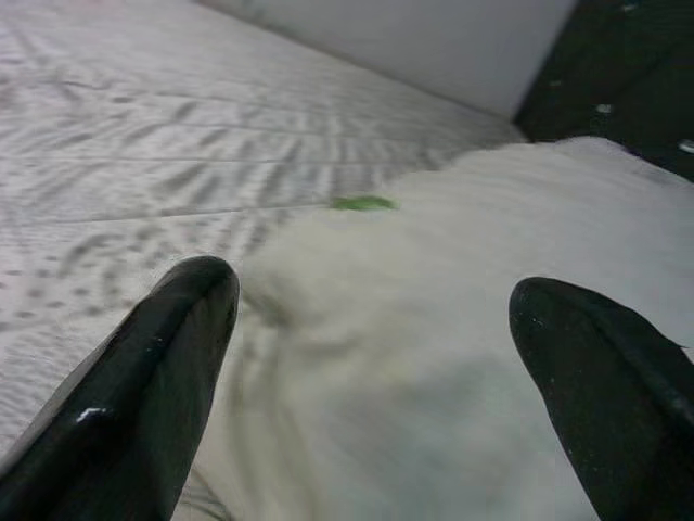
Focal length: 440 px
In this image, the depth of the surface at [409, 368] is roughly 187mm.
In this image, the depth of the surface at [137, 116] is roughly 527mm.
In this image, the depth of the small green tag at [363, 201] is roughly 270mm.
